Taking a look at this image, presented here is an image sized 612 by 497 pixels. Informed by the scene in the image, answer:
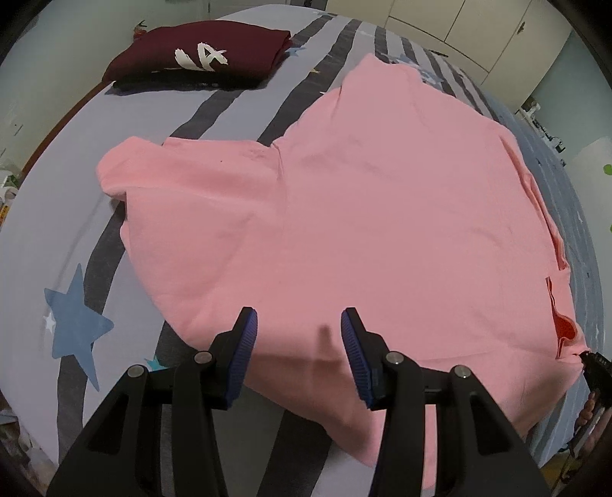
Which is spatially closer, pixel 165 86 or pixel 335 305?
pixel 335 305

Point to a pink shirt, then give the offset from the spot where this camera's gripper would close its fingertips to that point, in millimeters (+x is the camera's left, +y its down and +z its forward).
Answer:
(344, 214), offset (-37, -68, 67)

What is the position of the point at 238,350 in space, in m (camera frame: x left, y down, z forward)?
(0.025, 0.039, 0.086)

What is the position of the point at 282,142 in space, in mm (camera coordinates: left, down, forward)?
(19, -108, 213)

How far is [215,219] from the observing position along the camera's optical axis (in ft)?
0.559

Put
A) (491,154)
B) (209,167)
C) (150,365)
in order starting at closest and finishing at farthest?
1. (150,365)
2. (209,167)
3. (491,154)

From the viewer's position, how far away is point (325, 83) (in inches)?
11.47

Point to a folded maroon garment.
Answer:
(199,54)

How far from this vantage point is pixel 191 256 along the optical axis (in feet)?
0.511

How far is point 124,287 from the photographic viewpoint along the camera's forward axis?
0.487 feet

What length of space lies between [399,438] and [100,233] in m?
0.251

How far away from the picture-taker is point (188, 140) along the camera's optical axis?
0.202m

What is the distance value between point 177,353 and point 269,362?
6.7 centimetres

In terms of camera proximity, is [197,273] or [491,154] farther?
[491,154]

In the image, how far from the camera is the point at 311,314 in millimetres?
163

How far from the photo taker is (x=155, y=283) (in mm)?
143

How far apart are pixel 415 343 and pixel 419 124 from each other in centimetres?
30.4

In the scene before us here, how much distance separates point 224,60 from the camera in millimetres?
219

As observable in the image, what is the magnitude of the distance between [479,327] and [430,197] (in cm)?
15.0

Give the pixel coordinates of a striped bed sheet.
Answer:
[57, 214]
